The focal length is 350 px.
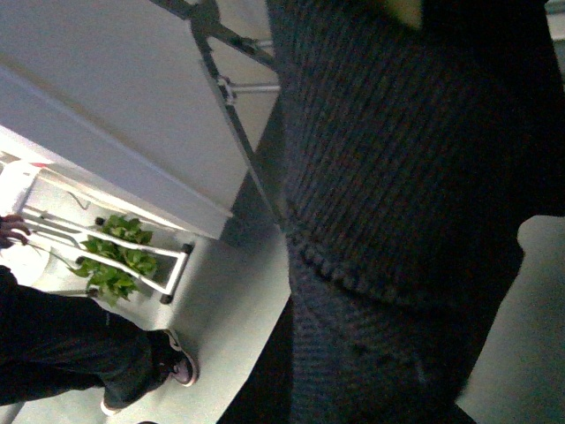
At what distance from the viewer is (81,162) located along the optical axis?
94.7 centimetres

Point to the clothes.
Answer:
(397, 177)

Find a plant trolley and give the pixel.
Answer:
(115, 256)

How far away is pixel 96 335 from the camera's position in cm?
97.9

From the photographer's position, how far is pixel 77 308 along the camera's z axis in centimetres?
96.1

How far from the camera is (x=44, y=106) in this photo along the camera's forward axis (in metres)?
0.843

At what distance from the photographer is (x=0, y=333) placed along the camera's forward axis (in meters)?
0.819
